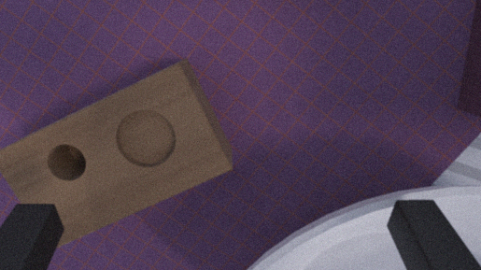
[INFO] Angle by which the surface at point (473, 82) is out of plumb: 0°
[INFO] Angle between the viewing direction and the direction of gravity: 16°
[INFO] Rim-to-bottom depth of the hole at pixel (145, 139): 0.4 cm
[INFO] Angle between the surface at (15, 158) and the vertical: 90°
